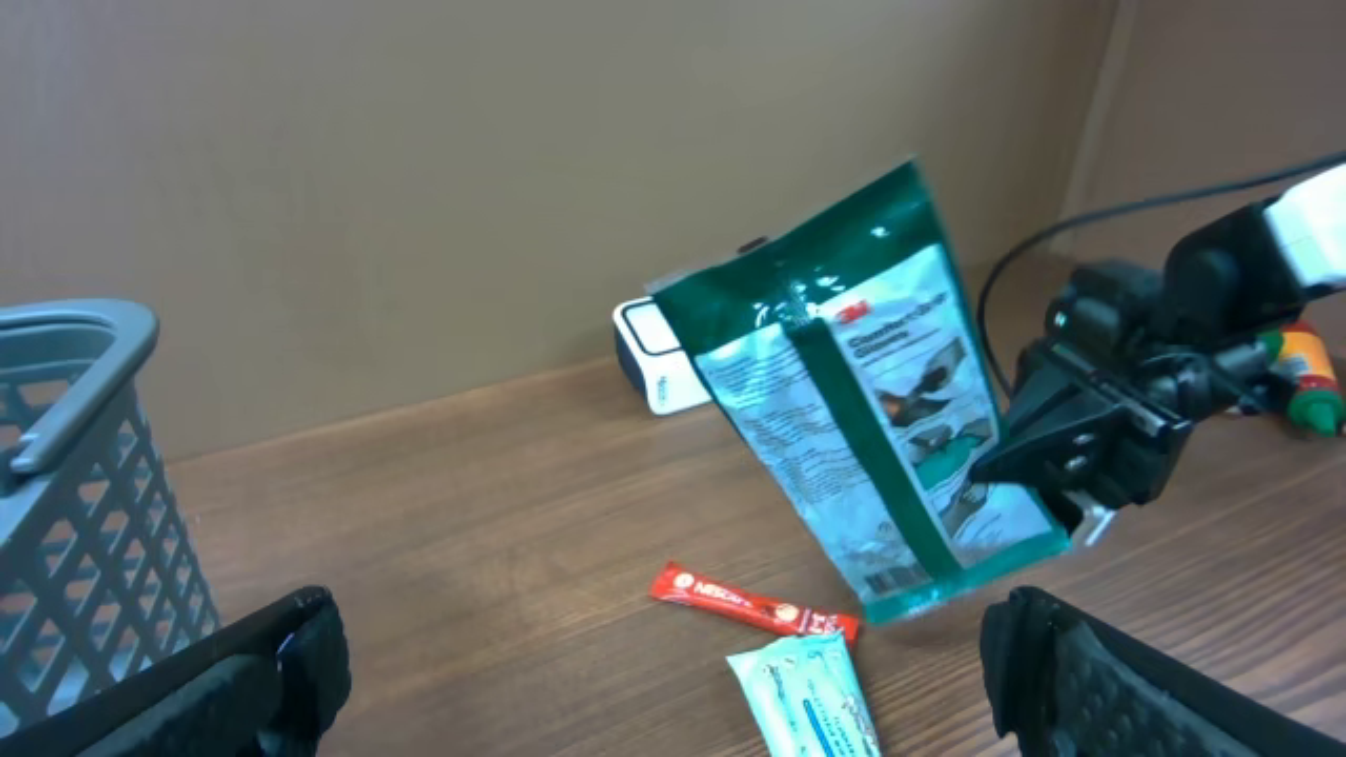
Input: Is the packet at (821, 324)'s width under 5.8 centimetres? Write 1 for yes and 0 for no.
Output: 0
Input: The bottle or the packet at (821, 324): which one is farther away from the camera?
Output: the bottle
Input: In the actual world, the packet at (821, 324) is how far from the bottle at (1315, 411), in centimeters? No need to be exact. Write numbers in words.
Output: sixty-seven centimetres
